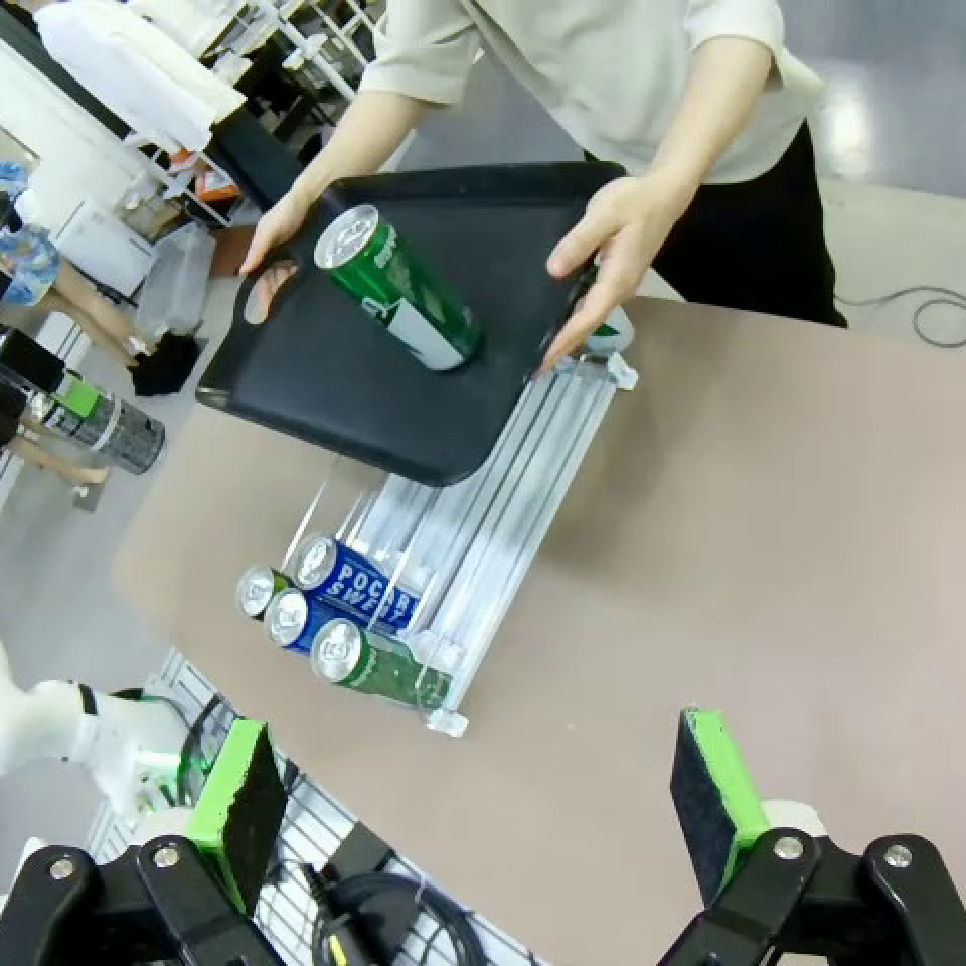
the green can at (363, 252) actual length: 139mm
the dark can at (327, 568) camera depth: 603mm
sensor-to-rack at (457, 544) distance: 716mm
